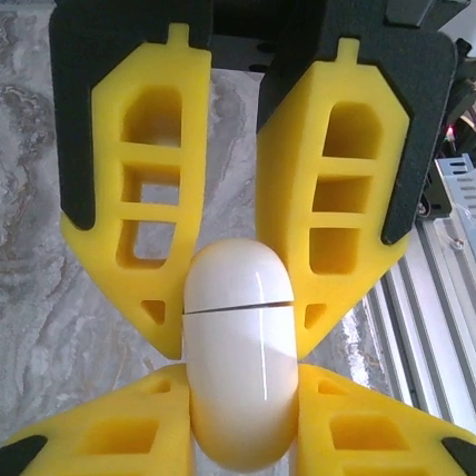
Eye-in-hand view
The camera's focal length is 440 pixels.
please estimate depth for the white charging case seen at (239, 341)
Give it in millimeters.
75 mm
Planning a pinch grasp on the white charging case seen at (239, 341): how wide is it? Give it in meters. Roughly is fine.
0.02 m
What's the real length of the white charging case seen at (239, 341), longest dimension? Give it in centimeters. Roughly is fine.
4 cm
